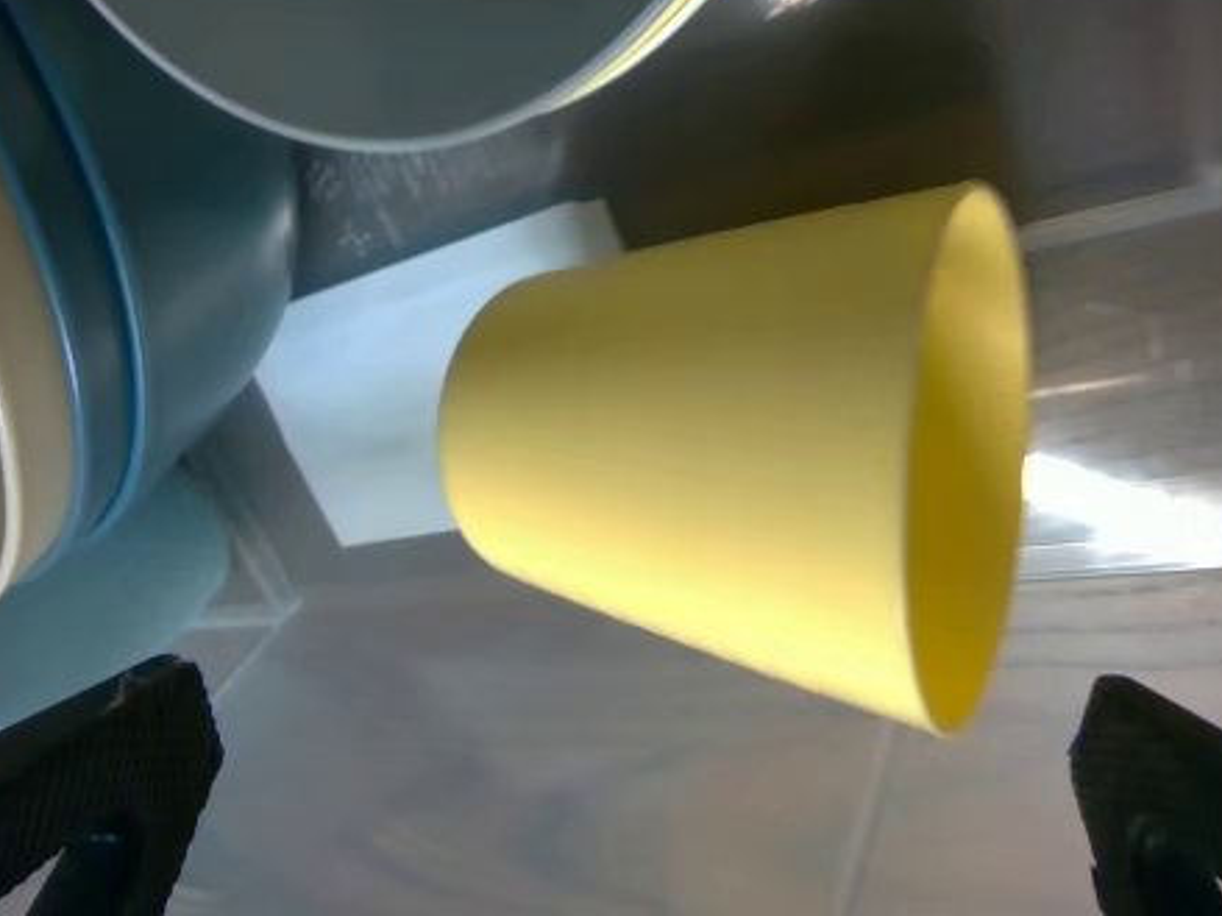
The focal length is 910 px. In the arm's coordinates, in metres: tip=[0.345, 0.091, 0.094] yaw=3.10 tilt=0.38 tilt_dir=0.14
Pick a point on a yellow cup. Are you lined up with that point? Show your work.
Yellow cup: pixel (736, 399)
Where the gripper would land: (717, 571)
Error right in the picture ≈ -0.001 m
Error up in the picture ≈ 0.022 m
Picture right, in the arm's axes = (cos(yaw), sin(yaw)) = (cos(3.10), sin(3.10)) = (-0.999, 0.042)
Picture up, in the arm's axes = (-sin(yaw), cos(yaw)) = (-0.042, -0.999)
Move = error right · picture right + error up · picture up = -0.001 · (-0.999, 0.042) + 0.022 · (-0.042, -0.999) = (0.000, -0.022) m
Target = tip + move = (0.345, 0.091) + (0.000, -0.022) = (0.345, 0.069) m
Length of the move = √(0.000² + (-0.022)²) = 0.022 m
Lined up (within 0.02 m)? 0.022 ≥ 0.02, so no
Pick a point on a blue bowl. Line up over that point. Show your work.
Blue bowl: pixel (185, 168)
Where the gripper would land: (717, 571)
Error right in the picture ≈ -0.100 m
Error up in the picture ≈ 0.041 m
Picture right, in the arm's axes = (cos(yaw), sin(yaw)) = (cos(3.10), sin(3.10)) = (-0.999, 0.042)
Picture up, in the arm's axes = (-sin(yaw), cos(yaw)) = (-0.042, -0.999)
Move = error right · picture right + error up · picture up = -0.100 · (-0.999, 0.042) + 0.041 · (-0.042, -0.999) = (0.098, -0.045) m
Target = tip + move = (0.345, 0.091) + (0.098, -0.045) = (0.443, 0.046) m
Length of the move = √(0.098² + (-0.045)²) = 0.108 m
Lined up to begin with (within 0.02 m)? 0.108 ≥ 0.02, so no
